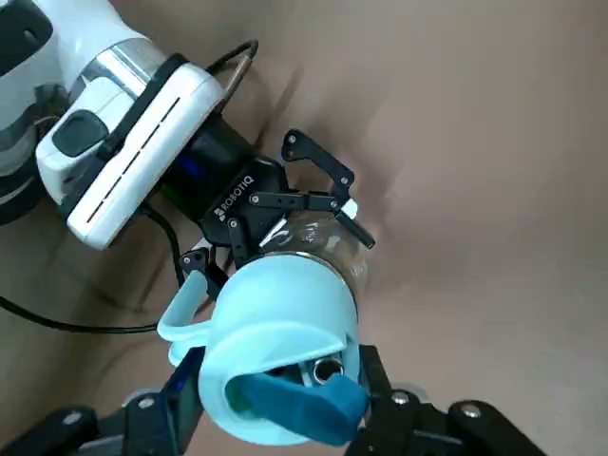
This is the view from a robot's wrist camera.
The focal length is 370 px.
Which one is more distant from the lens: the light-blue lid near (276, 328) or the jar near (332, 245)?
jar

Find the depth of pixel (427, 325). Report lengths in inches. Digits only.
12.6

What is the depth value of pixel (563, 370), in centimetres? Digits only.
30.9

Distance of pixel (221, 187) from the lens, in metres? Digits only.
0.266

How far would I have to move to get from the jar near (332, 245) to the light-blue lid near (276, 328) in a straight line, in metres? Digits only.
0.122

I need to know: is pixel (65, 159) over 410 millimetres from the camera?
no

